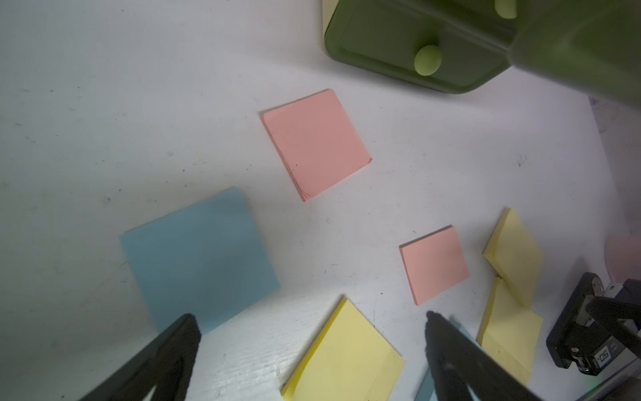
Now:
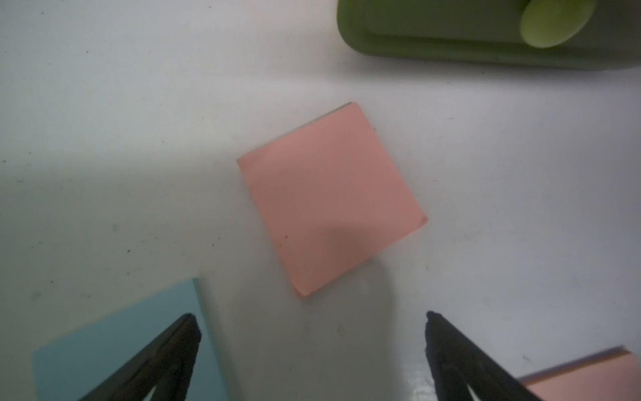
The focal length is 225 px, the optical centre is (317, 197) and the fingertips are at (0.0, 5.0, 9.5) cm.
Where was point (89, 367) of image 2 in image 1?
[167, 246]
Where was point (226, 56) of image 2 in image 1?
[243, 41]
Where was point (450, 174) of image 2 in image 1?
[381, 137]
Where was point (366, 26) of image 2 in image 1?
[341, 44]
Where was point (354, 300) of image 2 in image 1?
[335, 203]
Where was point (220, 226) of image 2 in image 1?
[251, 156]
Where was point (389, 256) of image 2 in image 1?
[351, 180]
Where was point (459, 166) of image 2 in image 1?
[385, 134]
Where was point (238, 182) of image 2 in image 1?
[261, 128]
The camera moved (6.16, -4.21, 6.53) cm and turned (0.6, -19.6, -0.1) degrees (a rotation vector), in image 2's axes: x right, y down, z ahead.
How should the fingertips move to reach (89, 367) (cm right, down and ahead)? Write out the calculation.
In image 1: (167, 246)
Lens distortion: small
Corrected for the turn = (167, 246) rotated by (-0.6, 19.6, 0.1) degrees = (260, 241)
Parallax in x = 260 − 89 = 171 px
Pixels from centre = 260 − 317 = -57 px
Depth = (focal length × move right − pixels from centre × move ahead) / parallax = (225 × 6.16 − (-57) × 6.53) / 171 = (1386 − (-372.21)) / 171 = 1758.21 / 171 = 10.3 cm
Right of the camera ≈ -10.5 cm
Down from the camera ≈ 7.3 cm
Offset = (right, down, depth) − fingertips = (-10.5, 7.3, 10.3) − (0.0, 5.0, 9.5) = (-10.5, 2.3, 0.8) cm
Would closing now pinch that exact spot? no
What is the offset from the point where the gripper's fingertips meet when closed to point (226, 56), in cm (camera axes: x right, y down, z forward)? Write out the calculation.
In image 1: (243, 41)
Lens distortion: small
Corrected for the turn = (243, 41) rotated by (-0.6, 19.6, 0.1) degrees = (323, 52)
Parallax in x = 323 − 226 = 97 px
Pixels from centre = 323 − 317 = 6 px
Depth = (focal length × move right − pixels from centre × move ahead) / parallax = (225 × 6.16 − 6 × 6.53) / 97 = (1386 − 39.18) / 97 = 1346.82 / 97 = 13.9 cm
Right of the camera ≈ -5.6 cm
Down from the camera ≈ -8.2 cm
Offset = (right, down, depth) − fingertips = (-5.6, -8.2, 13.9) − (0.0, 5.0, 9.5) = (-5.6, -13.2, 4.4) cm
Would closing now pinch that exact spot? no
